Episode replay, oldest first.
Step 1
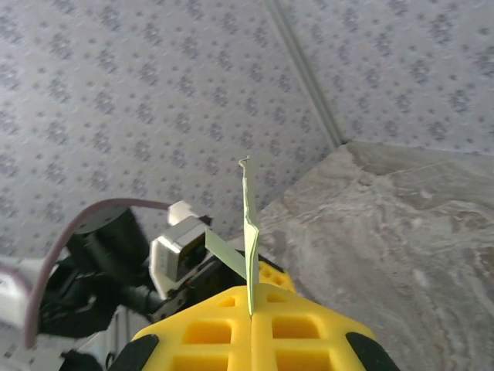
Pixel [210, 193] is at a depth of 79.0 centimeters.
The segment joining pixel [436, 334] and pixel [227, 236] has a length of 54.4 centimeters.
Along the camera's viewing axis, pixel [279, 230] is 68.0 centimeters out.
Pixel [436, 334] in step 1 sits 34.7 centimeters from the camera.
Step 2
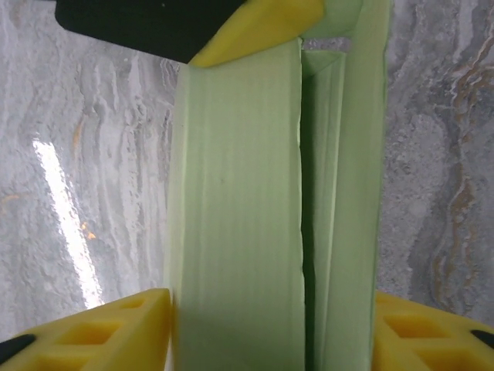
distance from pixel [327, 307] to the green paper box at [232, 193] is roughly 4.0 centimeters
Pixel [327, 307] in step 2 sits 7.9 centimeters from the camera.
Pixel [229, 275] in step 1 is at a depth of 29.7 centimeters.
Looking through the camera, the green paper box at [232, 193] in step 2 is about 8.3 centimeters away.
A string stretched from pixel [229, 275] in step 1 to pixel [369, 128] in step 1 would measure 62.2 centimeters.
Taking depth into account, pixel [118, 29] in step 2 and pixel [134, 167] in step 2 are 12.7 centimeters apart.
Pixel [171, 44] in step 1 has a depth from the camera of 68.4 centimeters.
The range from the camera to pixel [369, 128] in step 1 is 77.0 centimeters.
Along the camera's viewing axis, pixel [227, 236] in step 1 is 81.4 centimeters out.
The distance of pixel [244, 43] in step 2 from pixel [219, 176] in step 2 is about 3.5 centimeters.
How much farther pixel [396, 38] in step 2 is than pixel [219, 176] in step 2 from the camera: 12.7 centimeters.
